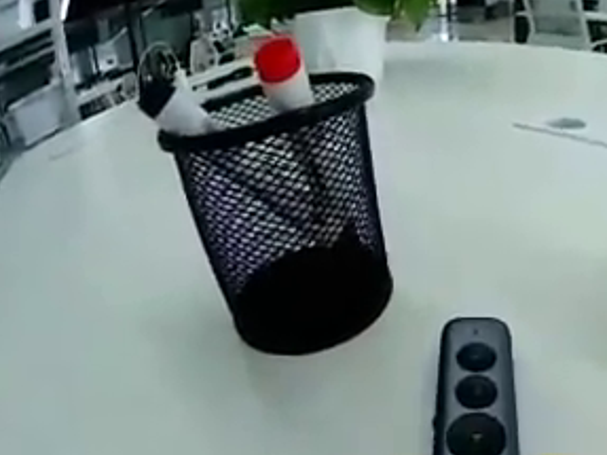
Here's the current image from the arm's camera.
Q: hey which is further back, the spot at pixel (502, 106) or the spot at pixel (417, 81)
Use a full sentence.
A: Checking the spot at pixel (502, 106) against the spot at pixel (417, 81), the farther from the camera turns out to be the spot at pixel (417, 81).
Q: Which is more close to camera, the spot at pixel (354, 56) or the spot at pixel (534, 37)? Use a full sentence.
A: Of the spot at pixel (354, 56) and the spot at pixel (534, 37), nearest the camera position is the spot at pixel (354, 56).
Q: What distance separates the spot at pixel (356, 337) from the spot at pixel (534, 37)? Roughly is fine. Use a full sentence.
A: The estimated distance from the spot at pixel (534, 37) to the spot at pixel (356, 337) is 336 centimeters.
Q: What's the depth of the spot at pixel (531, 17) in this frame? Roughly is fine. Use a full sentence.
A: Along the camera's viewing axis, the spot at pixel (531, 17) is 275 centimeters out.
